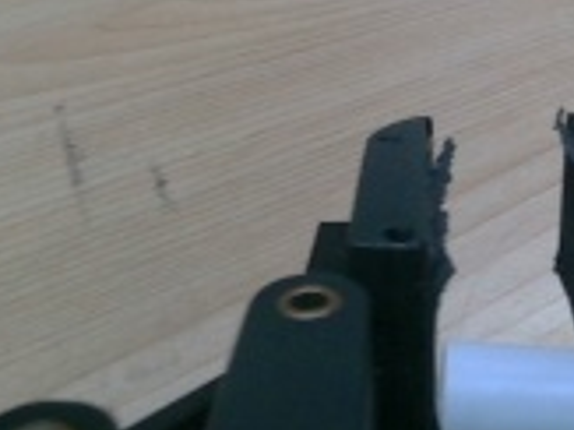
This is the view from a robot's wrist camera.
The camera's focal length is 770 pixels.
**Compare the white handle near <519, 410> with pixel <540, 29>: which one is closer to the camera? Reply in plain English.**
Of the two, the white handle near <519, 410> and pixel <540, 29>, the one nearest the camera is the white handle near <519, 410>.

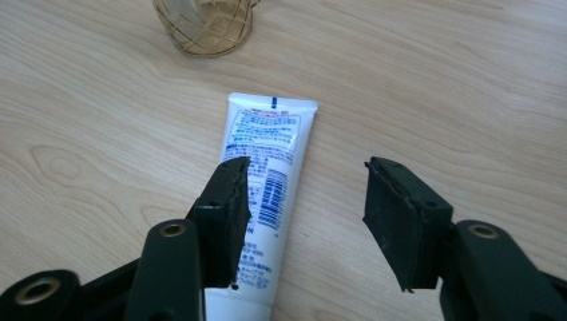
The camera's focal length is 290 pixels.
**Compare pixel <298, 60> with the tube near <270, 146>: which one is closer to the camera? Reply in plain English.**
Of the two, pixel <298, 60> and the tube near <270, 146>, the one nearest the camera is the tube near <270, 146>.

